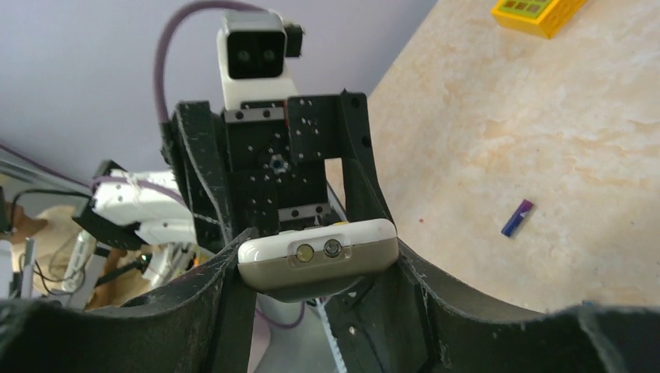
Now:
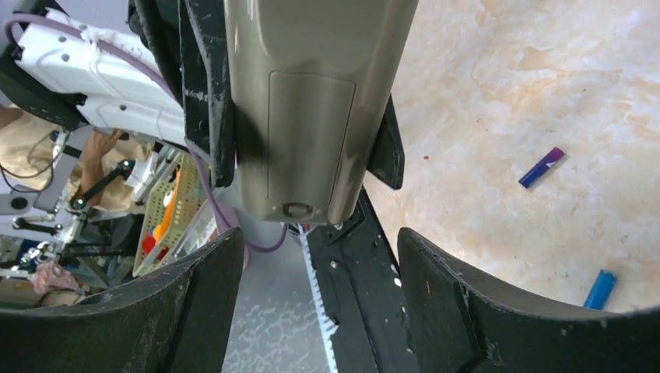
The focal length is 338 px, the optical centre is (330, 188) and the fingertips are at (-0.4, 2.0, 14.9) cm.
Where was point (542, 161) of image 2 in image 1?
[517, 212]
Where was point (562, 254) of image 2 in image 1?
[549, 291]
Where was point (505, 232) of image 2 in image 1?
[499, 278]
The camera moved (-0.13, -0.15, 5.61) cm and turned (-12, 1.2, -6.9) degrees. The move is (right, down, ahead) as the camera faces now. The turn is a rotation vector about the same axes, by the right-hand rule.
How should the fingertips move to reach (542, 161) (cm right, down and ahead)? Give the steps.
Match in image 1: (517, 212)
Lens distortion: small
Without the rotation = (517, 212) rotated by (12, -1.2, 6.9) degrees = (508, 163)
Parallax in x = 508 − 542 = -34 px
Pixels from centre = 508 − 330 = 178 px
Depth = (focal length × move right − pixels from centre × move ahead) / parallax = (338 × (-0.13) − 178 × 5.61) / (-34) = (-43.94 − 998.58) / (-34) = -1042.52 / (-34) = 30.7 cm
Right of the camera ≈ 19.6 cm
Down from the camera ≈ -2.5 cm
Offset = (right, down, depth) − fingertips = (19.6, -2.5, 30.7) − (-0.4, 2.0, 14.9) = (20.0, -4.5, 15.8) cm
Would the fingertips close on that exact spot? no
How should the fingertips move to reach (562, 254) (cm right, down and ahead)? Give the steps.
Match in image 1: (549, 291)
Lens distortion: small
Without the rotation = (549, 291) rotated by (12, -1.2, 6.9) degrees = (520, 240)
Parallax in x = 520 − 562 = -42 px
Pixels from centre = 520 − 330 = 190 px
Depth = (focal length × move right − pixels from centre × move ahead) / parallax = (338 × (-0.13) − 190 × 5.61) / (-42) = (-43.94 − 1065.9) / (-42) = -1109.84 / (-42) = 26.4 cm
Right of the camera ≈ 18.4 cm
Down from the camera ≈ 5.2 cm
Offset = (right, down, depth) − fingertips = (18.4, 5.2, 26.4) − (-0.4, 2.0, 14.9) = (18.8, 3.2, 11.5) cm
Would the fingertips close on that exact spot? no
